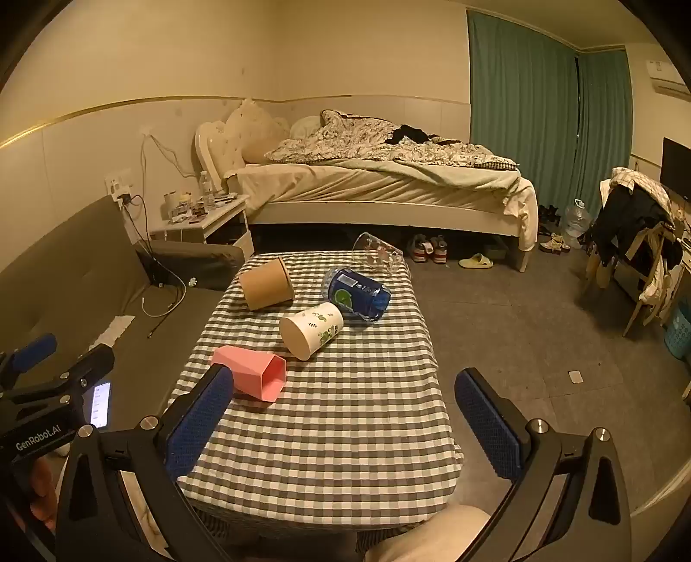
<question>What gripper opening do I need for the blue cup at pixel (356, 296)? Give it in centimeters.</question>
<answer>It measures about 7 cm.</answer>
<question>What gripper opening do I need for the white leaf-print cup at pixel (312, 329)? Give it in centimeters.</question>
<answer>It measures about 6 cm.</answer>
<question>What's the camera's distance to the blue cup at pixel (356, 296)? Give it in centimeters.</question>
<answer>Close to 44 cm.</answer>
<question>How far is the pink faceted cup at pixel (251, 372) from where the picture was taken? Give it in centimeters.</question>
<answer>The pink faceted cup at pixel (251, 372) sits about 30 cm away.</answer>
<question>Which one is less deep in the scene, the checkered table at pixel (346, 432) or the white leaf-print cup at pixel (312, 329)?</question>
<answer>I'd say the checkered table.</answer>
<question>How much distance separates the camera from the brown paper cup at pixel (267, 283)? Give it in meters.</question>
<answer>About 0.46 m from the camera.</answer>
